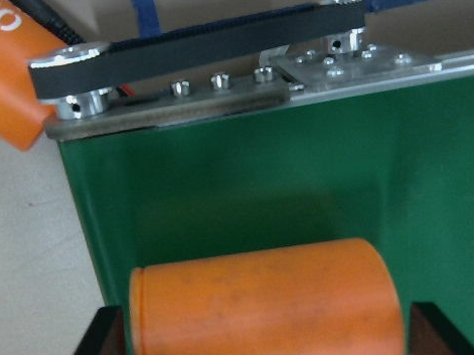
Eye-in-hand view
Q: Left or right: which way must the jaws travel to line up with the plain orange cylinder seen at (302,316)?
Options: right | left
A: right
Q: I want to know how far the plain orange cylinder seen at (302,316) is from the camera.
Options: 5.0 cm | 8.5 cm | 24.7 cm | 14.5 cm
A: 14.5 cm
